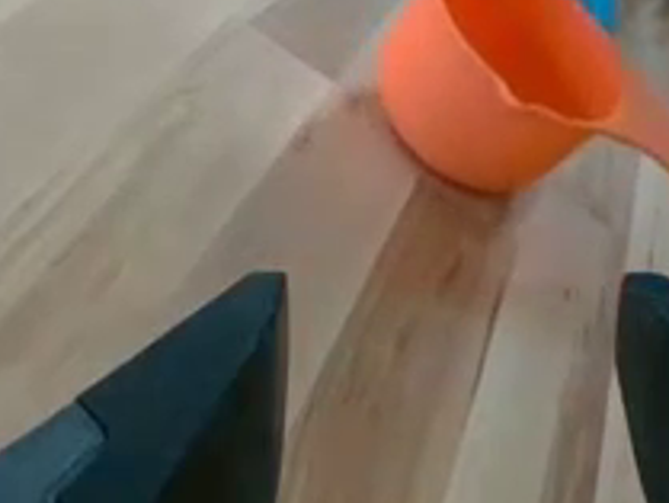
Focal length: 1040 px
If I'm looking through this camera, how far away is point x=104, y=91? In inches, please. about 12.4 in
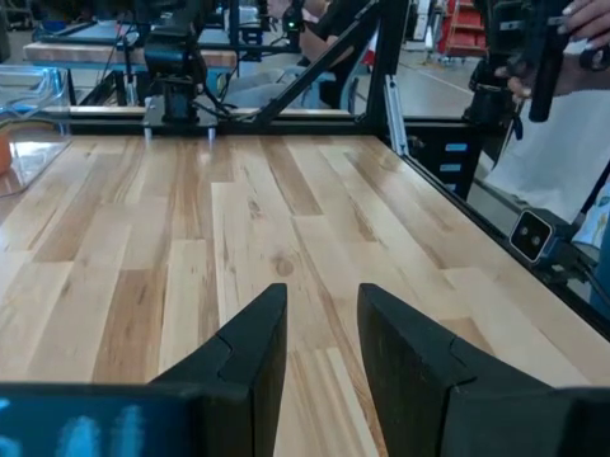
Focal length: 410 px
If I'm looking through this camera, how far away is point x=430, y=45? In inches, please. about 244.2 in
